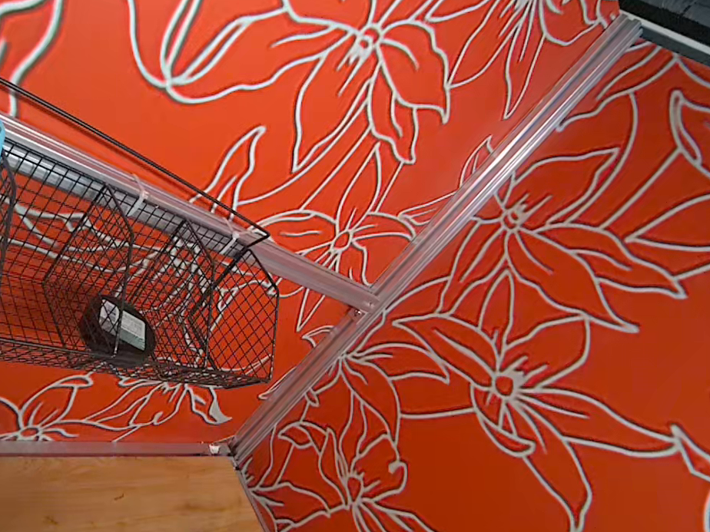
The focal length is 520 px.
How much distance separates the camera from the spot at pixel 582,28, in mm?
The camera is 851 mm from the spot at pixel 582,28.
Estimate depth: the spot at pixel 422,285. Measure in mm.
The camera is 960 mm from the spot at pixel 422,285.
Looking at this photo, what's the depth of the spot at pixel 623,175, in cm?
Somewhere near 86.6 cm.
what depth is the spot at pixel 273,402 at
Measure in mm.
It's 1008 mm away.
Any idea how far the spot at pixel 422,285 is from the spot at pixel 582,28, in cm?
I get 41.9 cm.
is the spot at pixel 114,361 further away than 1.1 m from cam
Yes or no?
No.
